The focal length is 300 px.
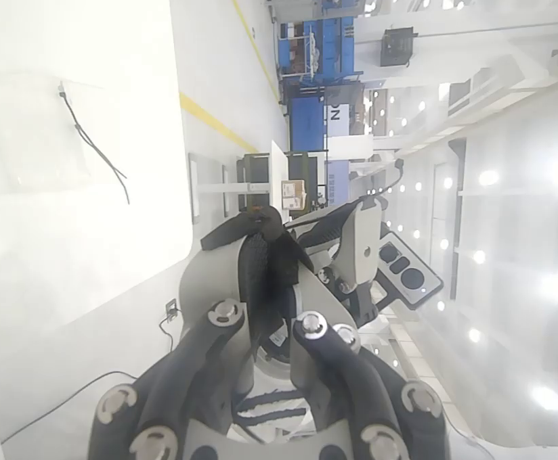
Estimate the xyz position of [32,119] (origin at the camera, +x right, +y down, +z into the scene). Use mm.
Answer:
(-224, -99, 279)

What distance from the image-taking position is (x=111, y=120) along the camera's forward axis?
384 millimetres

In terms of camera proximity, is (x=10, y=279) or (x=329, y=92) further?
(x=329, y=92)

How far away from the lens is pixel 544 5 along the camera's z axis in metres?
4.215

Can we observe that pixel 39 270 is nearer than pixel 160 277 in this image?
Yes

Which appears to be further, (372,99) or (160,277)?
(372,99)

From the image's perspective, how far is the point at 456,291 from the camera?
5556mm

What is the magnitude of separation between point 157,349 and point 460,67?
560.9 cm

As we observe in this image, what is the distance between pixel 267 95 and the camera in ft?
15.095

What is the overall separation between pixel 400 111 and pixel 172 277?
639.3cm

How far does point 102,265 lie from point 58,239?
2.66 inches

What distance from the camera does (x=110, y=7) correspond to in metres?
0.390

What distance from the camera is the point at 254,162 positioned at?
316.3 centimetres

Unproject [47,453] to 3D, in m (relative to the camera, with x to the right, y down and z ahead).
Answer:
(-0.810, 0.785, 1.003)

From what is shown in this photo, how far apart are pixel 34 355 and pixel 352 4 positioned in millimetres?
5624

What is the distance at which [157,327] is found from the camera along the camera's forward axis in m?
1.679

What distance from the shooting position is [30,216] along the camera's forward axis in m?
0.272

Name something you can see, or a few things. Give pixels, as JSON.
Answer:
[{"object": "faint clear sheet", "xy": [7, 162]}]
